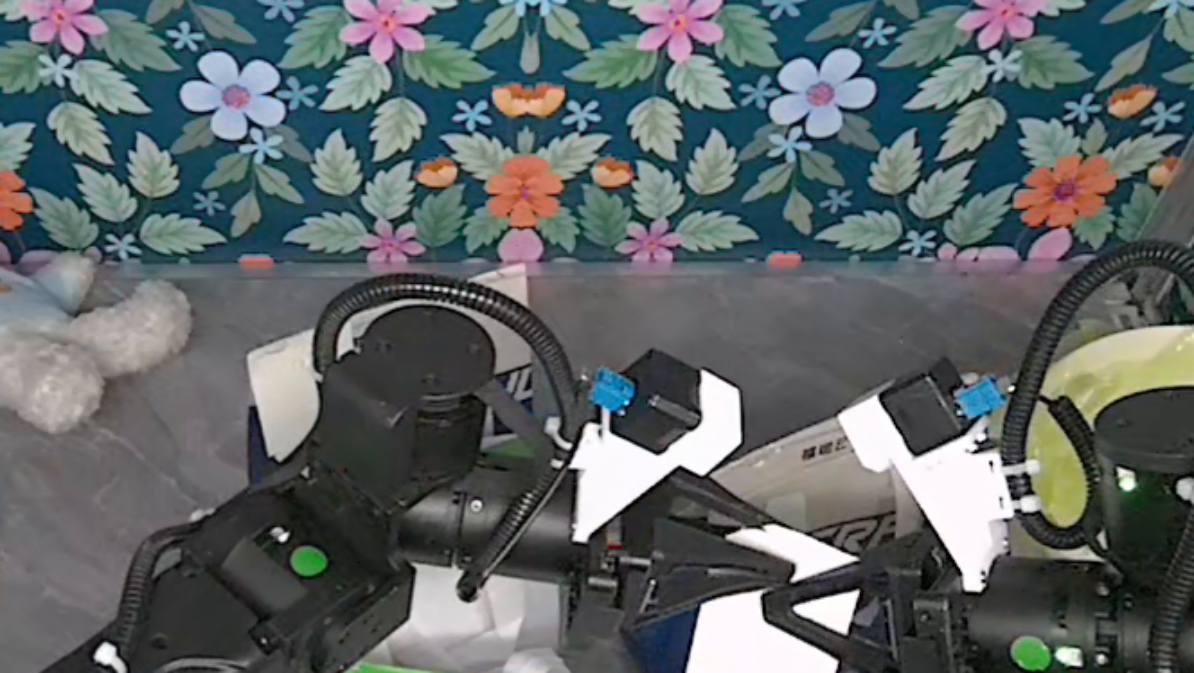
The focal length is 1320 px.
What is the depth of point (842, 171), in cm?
118.4
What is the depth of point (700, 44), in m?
1.085
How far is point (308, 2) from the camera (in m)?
1.055
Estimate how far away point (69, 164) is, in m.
1.169
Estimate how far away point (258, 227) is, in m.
1.225
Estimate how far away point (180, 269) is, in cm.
125.7
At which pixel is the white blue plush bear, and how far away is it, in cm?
(11, 333), 106.8 cm
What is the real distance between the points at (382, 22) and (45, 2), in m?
0.267
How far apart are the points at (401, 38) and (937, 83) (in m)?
0.455
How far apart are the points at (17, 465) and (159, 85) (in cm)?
33.9
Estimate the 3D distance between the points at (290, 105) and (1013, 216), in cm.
67.2
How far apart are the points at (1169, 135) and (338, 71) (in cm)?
72.5
